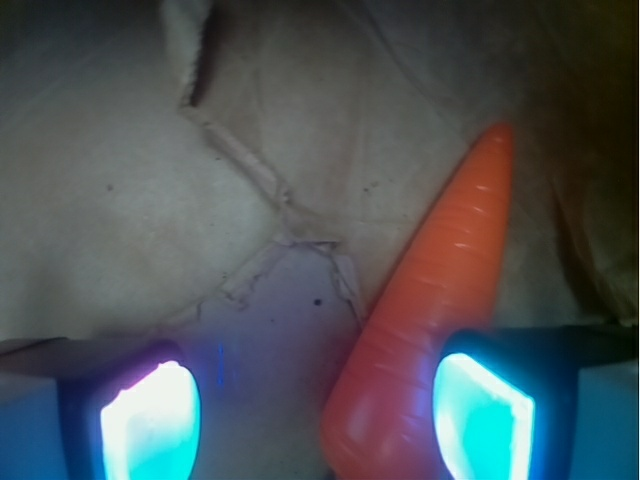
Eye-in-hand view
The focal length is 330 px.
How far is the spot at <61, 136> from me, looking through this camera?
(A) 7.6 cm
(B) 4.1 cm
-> A
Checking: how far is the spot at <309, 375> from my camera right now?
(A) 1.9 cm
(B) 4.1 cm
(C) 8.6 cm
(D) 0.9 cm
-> C
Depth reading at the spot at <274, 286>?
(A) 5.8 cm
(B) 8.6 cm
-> B
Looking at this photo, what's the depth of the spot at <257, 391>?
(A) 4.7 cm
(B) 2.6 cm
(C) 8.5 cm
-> C
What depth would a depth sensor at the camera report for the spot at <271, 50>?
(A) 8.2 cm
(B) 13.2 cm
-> A
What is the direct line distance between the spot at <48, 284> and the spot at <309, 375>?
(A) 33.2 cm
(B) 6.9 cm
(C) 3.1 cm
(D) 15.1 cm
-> B
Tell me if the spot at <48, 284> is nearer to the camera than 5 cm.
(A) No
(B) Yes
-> A
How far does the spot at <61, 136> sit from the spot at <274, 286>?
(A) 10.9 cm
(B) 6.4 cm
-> B
